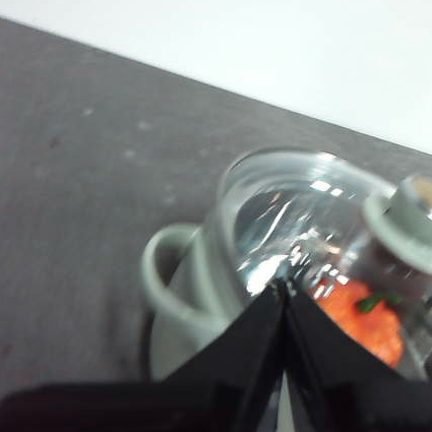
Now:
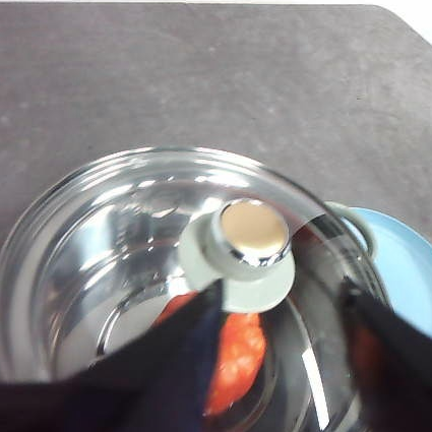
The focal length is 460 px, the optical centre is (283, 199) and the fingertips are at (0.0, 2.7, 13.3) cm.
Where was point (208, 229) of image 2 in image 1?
[399, 190]
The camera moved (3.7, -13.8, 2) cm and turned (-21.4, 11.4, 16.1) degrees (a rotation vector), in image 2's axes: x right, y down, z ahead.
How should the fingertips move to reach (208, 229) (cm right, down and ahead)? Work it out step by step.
In image 1: (399, 190)
Lens distortion: small
Corrected for the turn = (399, 190) rotated by (21.4, -11.4, -16.1) degrees = (279, -9)
Disparity in y = -9 - 229 = -238 px
Pixels from centre = -9 - 199 = -208 px
Depth = (focal length × move down - pixels from centre × move ahead) / disparity = (460 × (-13.8) - (-208) × 2) / (-238) = (-6348 - (-416)) / (-238) = -5932 / (-238) = 24.9 cm
Right of the camera = (x - centre x) × depth / focal length = (208 - 283) × 24.9 / 460 = -4.1 cm
Down from the camera = (y - centre y) × depth / focal length = (229 - 199) × 24.9 / 460 = 1.6 cm
From the fingertips = (right, down, depth) - fingertips = (-4.1, 1.6, 24.9) - (0.0, 2.7, 13.3) = (-4.1, -1.1, 11.6) cm
Between the fingers? no
